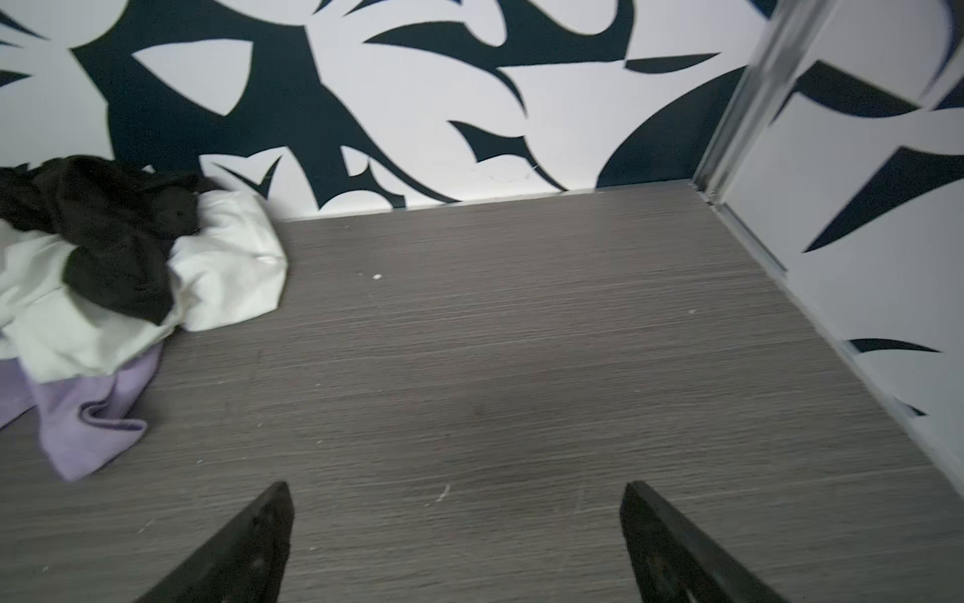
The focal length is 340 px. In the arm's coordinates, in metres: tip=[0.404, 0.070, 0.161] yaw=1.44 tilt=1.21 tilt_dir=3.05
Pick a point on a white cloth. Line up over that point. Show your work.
White cloth: at (68, 337)
Spot straight below the gripper: (481, 568)
Offset right in the picture ~ -0.296 m
Offset up in the picture ~ 0.126 m
Picture right, in the arm's axes = (cos(yaw), sin(yaw)) = (cos(1.44), sin(1.44)) = (0.130, 0.991)
Picture up, in the arm's axes = (-sin(yaw), cos(yaw)) = (-0.991, 0.130)
Move = offset right * picture right + offset up * picture up = -0.296 * (0.130, 0.991) + 0.126 * (-0.991, 0.130) = (-0.163, -0.277) m
New position = tip + move = (0.404, 0.070) + (-0.163, -0.277) = (0.241, -0.207) m
Length of the move = sqrt((-0.163)**2 + (-0.277)**2) = 0.321 m
Lined up to begin with (within 0.02 m)? 0.321 >= 0.02, so no
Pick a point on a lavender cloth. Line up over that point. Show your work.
Lavender cloth: at (88, 432)
Spot straight below the gripper: (481, 568)
Offset right in the picture ~ -0.263 m
Offset up in the picture ~ 0.069 m
Picture right, in the arm's axes = (cos(yaw), sin(yaw)) = (cos(1.44), sin(1.44)) = (0.130, 0.991)
Picture up, in the arm's axes = (-sin(yaw), cos(yaw)) = (-0.991, 0.130)
Move = offset right * picture right + offset up * picture up = -0.263 * (0.130, 0.991) + 0.069 * (-0.991, 0.130) = (-0.103, -0.252) m
New position = tip + move = (0.404, 0.070) + (-0.103, -0.252) = (0.301, -0.182) m
Length of the move = sqrt((-0.103)**2 + (-0.252)**2) = 0.272 m
Lined up to begin with (within 0.02 m)? 0.272 >= 0.02, so no
